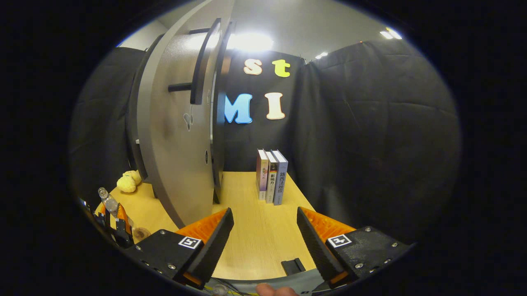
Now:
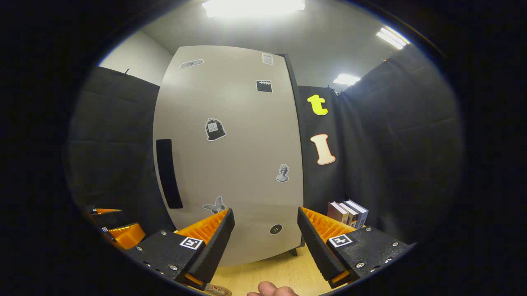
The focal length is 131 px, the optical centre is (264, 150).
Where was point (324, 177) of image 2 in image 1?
[270, 131]
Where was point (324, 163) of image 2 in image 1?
[272, 118]
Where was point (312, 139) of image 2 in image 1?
[266, 95]
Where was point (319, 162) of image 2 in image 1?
[268, 116]
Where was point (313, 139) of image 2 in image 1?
[267, 95]
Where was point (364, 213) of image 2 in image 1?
[282, 163]
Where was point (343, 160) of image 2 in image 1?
[293, 119]
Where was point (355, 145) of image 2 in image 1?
[308, 108]
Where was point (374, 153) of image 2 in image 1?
[325, 118]
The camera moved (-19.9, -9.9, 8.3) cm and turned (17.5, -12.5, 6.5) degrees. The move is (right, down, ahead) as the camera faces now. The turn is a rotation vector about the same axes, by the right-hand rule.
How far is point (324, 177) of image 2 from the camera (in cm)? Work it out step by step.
Match in image 1: (270, 131)
Lens distortion: too large to triangulate
Depth ≈ 93.7 cm
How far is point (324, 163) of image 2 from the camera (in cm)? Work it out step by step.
Match in image 1: (272, 118)
Lens distortion: too large to triangulate
Depth ≈ 97.3 cm
